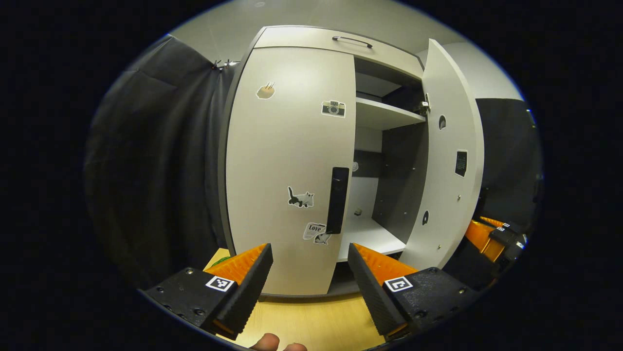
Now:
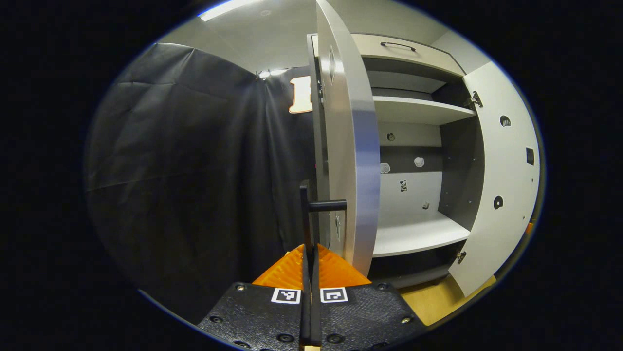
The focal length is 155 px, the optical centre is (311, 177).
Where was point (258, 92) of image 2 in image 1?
[209, 81]
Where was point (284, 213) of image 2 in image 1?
[216, 207]
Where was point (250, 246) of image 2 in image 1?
[181, 239]
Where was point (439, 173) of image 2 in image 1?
[375, 180]
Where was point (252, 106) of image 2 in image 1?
[198, 95]
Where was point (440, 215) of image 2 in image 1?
[375, 223]
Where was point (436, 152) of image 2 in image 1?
[375, 157]
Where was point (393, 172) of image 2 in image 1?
hidden
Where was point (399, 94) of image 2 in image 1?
hidden
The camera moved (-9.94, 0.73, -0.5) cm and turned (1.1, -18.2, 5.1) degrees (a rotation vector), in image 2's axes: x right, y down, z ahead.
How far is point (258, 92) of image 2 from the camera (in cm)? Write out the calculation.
In image 1: (209, 81)
Lens distortion: too large to triangulate
Estimated depth ≈ 70.6 cm
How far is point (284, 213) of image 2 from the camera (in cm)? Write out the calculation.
In image 1: (216, 207)
Lens distortion: too large to triangulate
Estimated depth ≈ 82.7 cm
